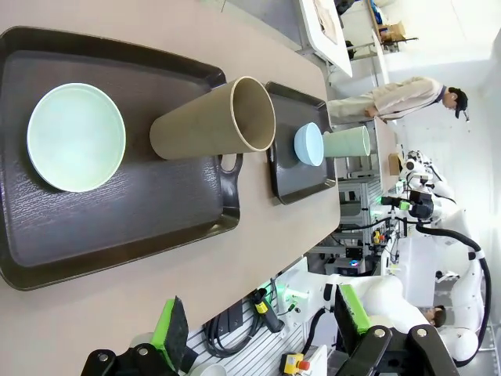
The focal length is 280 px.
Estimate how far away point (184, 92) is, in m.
0.455
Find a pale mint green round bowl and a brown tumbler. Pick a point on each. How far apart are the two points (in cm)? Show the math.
Pale mint green round bowl: at (75, 140), depth ≈ 27.9 cm
Brown tumbler: at (230, 121), depth ≈ 28.3 cm
Offset across the image ≈ 17.8 cm
Depth offset = 28.3 − 27.9 = 0.4 cm
Straight-line distance = √(offset across the image² + depth offset²) = √(17.8² + 0.4²) = 17.8 cm
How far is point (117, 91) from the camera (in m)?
0.345
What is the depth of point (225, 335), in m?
0.724
